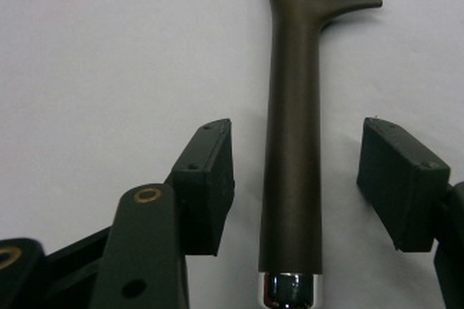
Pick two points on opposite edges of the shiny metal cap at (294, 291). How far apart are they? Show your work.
True size ≈ 1.7 cm
Edges: (260, 291), (321, 291)
Apparent size = 321 − 260 = 61 px
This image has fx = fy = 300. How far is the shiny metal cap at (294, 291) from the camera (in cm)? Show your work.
Distance = focal length × true size / apparent size = 300 × 1.7 / 61 = 8.4 cm
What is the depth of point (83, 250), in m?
0.06
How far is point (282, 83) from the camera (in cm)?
10.7
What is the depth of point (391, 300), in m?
0.09
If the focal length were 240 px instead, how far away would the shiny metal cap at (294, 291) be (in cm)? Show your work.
Distance = focal length × true size / apparent size = 240 × 1.7 / 61 = 6.7 cm
